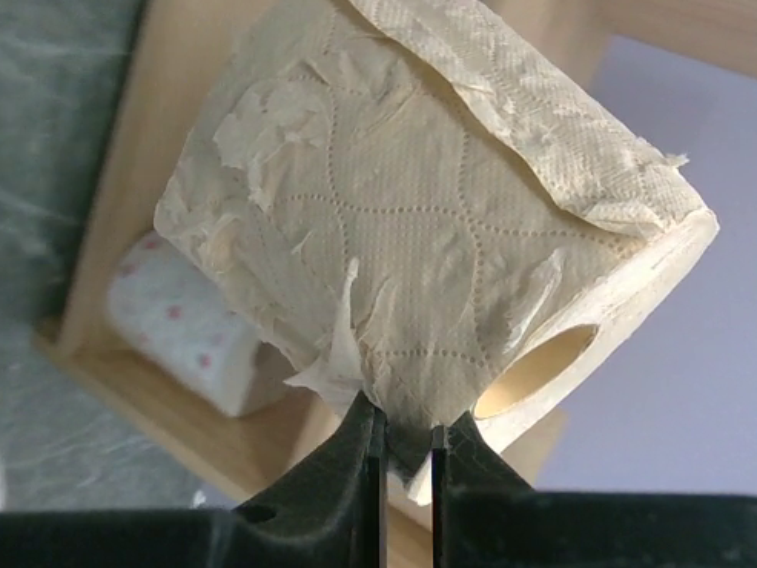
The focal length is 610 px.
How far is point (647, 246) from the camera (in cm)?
11.9
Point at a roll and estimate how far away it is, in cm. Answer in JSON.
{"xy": [424, 214], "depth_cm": 12.6}
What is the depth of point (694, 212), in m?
0.13
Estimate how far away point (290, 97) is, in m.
0.14
